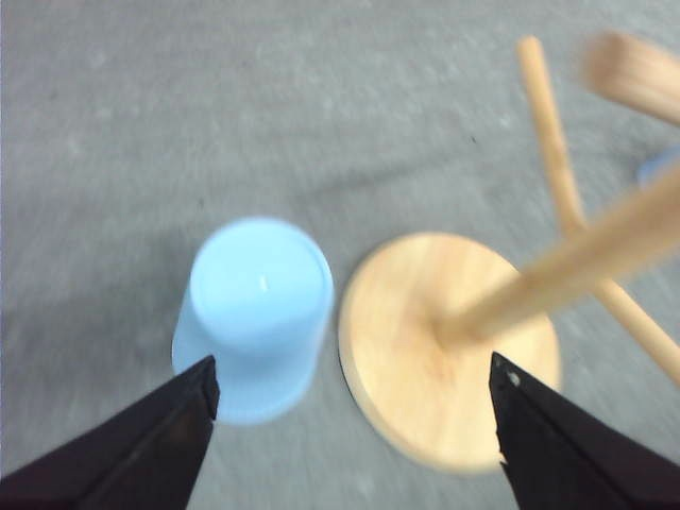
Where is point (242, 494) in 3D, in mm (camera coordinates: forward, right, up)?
(264, -60, -130)

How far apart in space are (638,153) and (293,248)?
0.387 m

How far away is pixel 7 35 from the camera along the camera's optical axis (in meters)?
0.340

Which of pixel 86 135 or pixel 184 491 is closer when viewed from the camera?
pixel 184 491

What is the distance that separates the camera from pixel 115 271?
0.294m

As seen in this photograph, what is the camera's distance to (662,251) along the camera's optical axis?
15.9 cm

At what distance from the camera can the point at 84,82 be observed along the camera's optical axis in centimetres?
34.0

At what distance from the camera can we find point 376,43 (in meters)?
0.425

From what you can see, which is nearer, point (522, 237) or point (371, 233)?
point (371, 233)

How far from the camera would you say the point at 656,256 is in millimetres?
163

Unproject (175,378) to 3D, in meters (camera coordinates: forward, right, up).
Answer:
(0.113, -0.041, -0.029)

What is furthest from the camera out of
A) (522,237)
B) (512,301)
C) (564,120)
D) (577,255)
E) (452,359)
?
(564,120)

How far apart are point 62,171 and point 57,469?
11.26 inches

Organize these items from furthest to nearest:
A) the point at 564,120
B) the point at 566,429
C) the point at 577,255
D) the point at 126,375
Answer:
the point at 564,120
the point at 126,375
the point at 577,255
the point at 566,429

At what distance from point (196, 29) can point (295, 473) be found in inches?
13.10

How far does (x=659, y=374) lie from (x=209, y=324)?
1.098 feet

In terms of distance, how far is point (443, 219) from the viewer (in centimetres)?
36.7

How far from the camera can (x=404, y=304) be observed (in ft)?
1.042

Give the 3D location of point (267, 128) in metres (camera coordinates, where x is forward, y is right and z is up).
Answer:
(0.362, -0.065, 0.095)

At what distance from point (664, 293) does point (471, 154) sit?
0.627 ft

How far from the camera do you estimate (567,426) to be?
0.091 meters

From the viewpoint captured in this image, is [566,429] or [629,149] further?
[629,149]

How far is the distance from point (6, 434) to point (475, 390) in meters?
0.261
